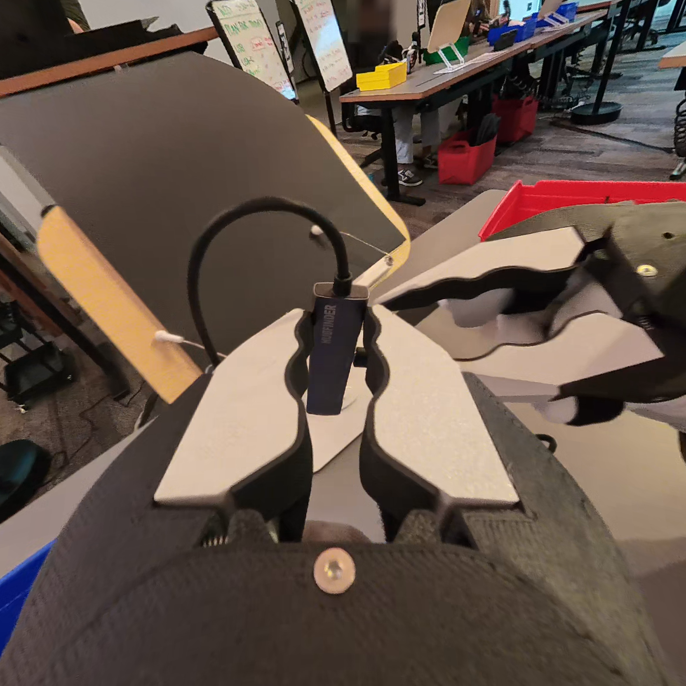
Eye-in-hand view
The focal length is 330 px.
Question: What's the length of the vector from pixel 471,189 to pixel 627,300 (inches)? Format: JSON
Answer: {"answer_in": 109.8}

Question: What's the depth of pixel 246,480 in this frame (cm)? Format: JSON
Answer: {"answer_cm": 6.5}

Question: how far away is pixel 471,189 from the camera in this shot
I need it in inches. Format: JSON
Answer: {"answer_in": 100.1}

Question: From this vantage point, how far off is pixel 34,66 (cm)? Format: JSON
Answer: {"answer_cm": 105.8}

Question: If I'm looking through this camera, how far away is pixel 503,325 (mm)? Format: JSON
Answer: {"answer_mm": 205}

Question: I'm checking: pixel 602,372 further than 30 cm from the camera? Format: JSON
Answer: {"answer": false}

